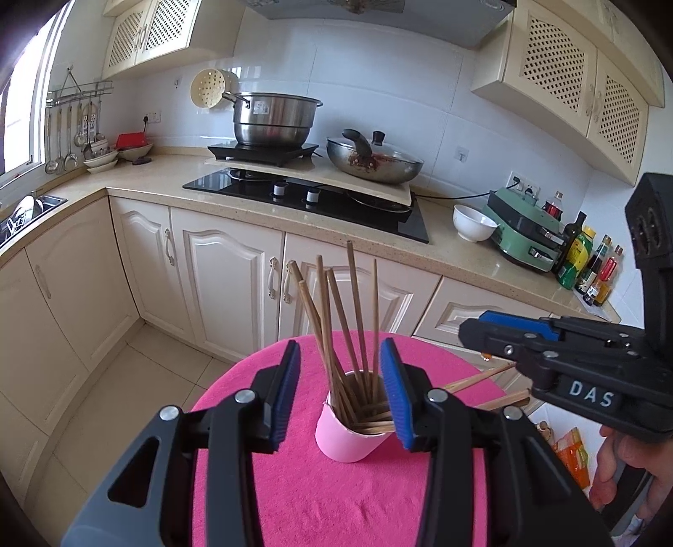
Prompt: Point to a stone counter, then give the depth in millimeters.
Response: (253, 206), 623 millimeters

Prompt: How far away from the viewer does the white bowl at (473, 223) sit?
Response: Close to 669 millimeters.

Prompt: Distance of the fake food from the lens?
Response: I can't tell, because I don't see any fake food.

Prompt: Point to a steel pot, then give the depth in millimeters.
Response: (274, 120), 648 millimeters

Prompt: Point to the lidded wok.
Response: (374, 162)

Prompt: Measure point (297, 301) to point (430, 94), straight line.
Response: Estimated: 942 millimeters.

